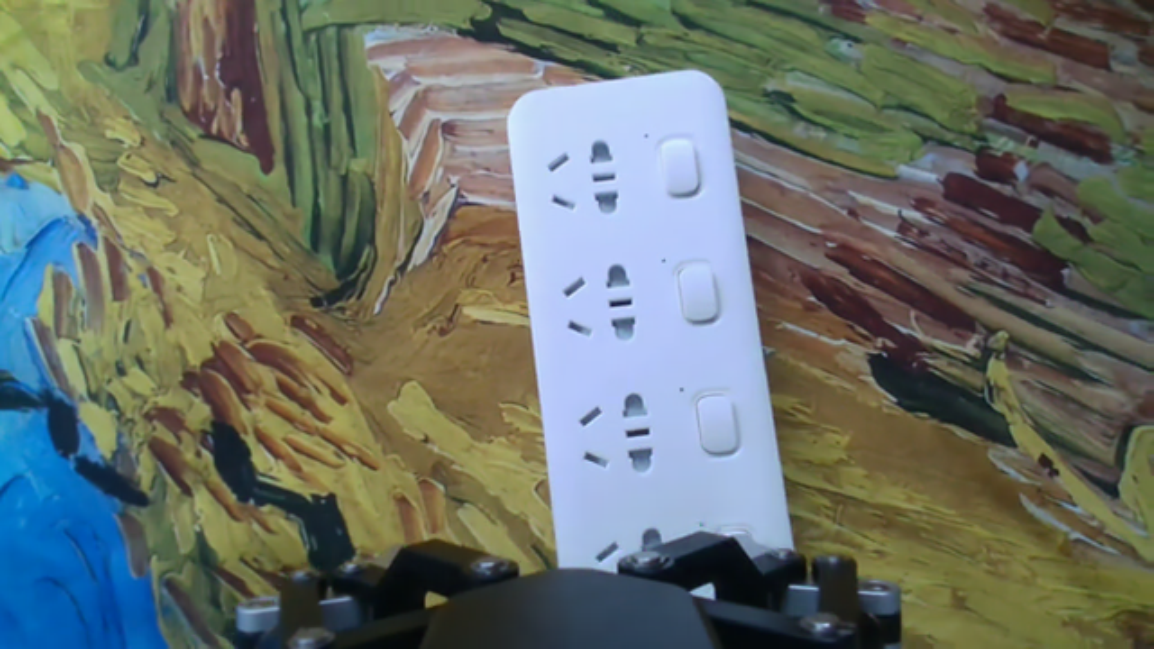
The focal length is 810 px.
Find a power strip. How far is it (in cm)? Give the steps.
Pixel: (642, 309)
Opposite edges: (532, 334), (754, 307)
Size in pixels = √((754 - 532)² + (334 - 307)²) = 224 px
Physical size ≈ 7.1 cm
Depth = focal length · physical size / size in pixels = 810 · 7.1 / 224 = 25.7 cm
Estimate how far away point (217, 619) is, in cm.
27.5
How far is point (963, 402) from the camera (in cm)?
28.0
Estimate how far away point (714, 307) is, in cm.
25.6
